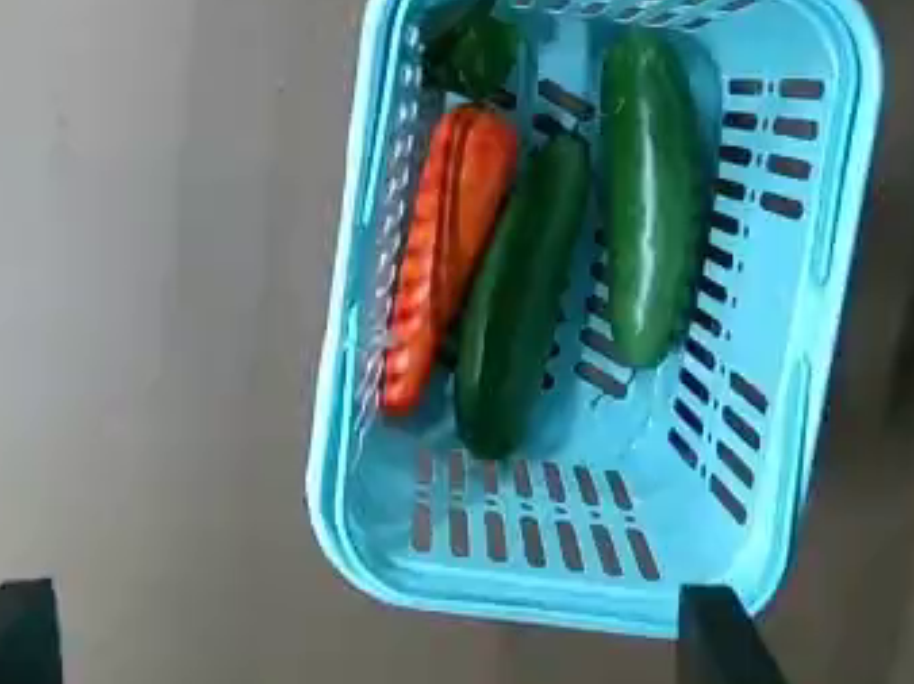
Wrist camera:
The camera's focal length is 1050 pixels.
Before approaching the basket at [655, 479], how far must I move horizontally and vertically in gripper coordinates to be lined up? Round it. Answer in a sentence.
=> Go 12 cm to the right and 12 cm down.
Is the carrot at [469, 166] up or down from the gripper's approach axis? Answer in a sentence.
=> For pointing at the carrot at [469, 166], the required vertical shift in the end effector's frame is up.
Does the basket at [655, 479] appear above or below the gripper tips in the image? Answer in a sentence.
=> The basket at [655, 479] appears above the gripper tips in the image.
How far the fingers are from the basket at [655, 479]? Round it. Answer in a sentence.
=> I'd put it at 40 cm.
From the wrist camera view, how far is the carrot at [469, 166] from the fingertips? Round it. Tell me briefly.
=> My estimate: 36 cm.
